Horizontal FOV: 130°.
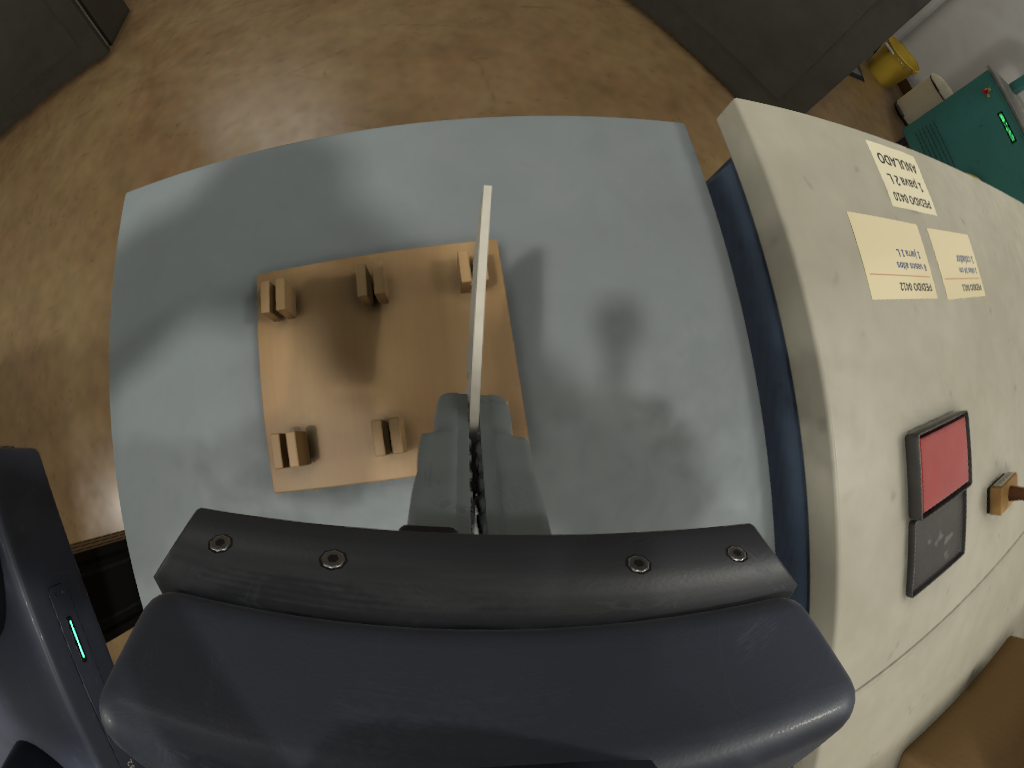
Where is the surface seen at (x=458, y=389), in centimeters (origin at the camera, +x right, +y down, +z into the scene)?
(-3.2, 0.3, 26.6)

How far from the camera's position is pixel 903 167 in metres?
0.309

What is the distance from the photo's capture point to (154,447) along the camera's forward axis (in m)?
0.240

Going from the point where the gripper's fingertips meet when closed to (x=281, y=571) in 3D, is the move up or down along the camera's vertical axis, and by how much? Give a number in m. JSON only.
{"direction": "down", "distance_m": 0.017}

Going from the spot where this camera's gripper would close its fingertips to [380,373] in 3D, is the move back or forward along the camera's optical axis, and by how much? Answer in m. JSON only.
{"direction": "forward", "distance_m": 0.098}

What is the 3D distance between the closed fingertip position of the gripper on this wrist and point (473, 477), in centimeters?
3.0

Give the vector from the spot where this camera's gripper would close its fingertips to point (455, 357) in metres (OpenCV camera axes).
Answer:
(-0.019, -0.028, 0.105)

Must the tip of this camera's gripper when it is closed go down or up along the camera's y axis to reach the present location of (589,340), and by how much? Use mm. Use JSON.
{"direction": "up", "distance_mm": 41}

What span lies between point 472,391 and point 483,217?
0.197 feet

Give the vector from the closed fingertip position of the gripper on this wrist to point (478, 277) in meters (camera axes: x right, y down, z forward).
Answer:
(0.004, -0.047, -0.018)

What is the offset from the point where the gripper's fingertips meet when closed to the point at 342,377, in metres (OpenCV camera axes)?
(-0.086, -0.016, 0.094)

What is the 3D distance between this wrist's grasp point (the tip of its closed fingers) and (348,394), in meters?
0.125

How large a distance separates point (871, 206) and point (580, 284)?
0.287m

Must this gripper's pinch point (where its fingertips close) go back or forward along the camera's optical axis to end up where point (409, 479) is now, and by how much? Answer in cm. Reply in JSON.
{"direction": "forward", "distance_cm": 10.1}

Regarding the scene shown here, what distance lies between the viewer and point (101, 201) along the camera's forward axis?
1.021m

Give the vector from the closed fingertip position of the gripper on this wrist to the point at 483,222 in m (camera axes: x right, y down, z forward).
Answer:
(0.005, -0.068, -0.015)

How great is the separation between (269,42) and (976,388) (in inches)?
81.40

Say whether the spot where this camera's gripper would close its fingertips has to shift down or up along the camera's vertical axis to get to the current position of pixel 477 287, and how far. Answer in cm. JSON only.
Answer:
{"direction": "up", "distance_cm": 4.4}

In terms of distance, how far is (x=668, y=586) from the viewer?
6.6cm

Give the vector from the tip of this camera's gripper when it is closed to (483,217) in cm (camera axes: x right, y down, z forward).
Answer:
(0.5, -7.0, -1.5)
